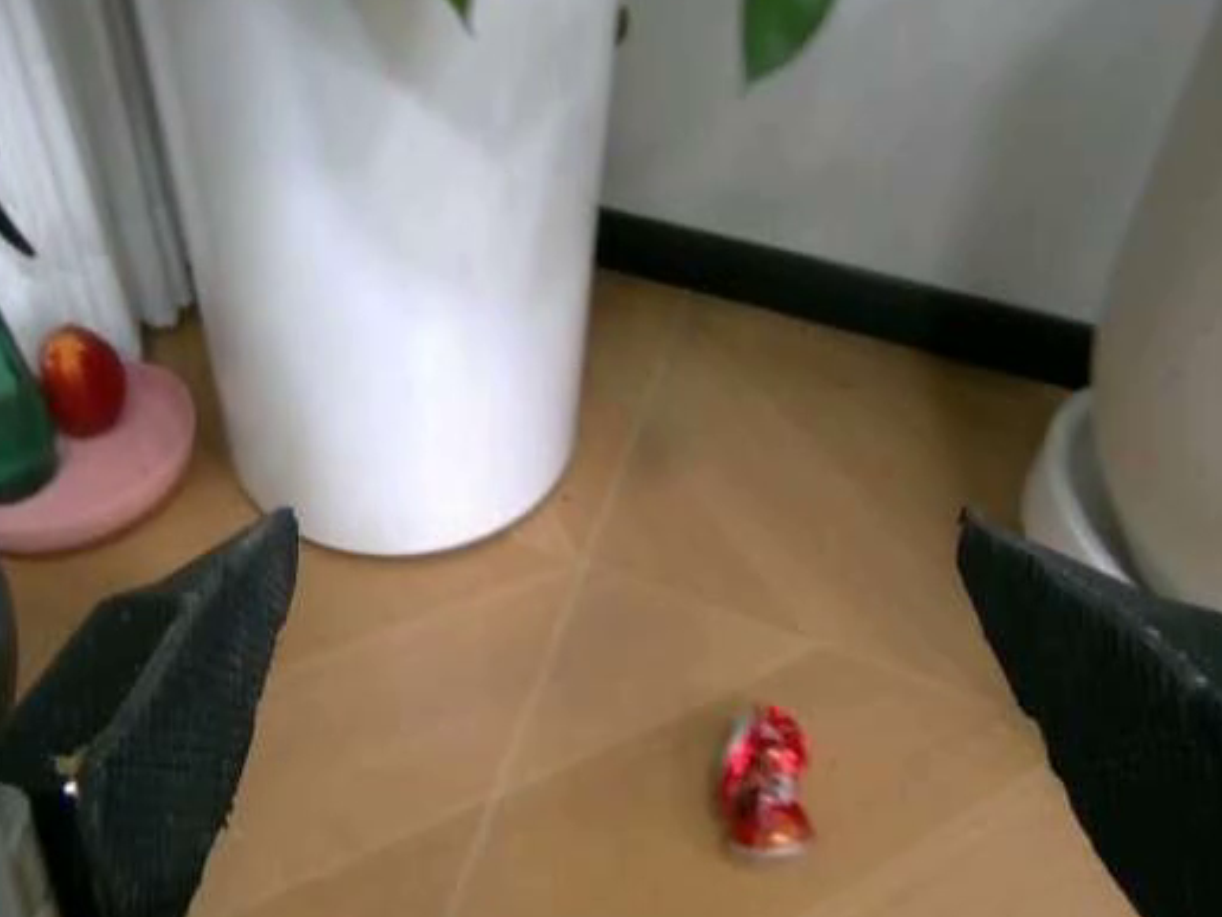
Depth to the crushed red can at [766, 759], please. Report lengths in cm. 50.0 centimetres
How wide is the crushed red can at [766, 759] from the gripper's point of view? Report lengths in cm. 5.0 centimetres
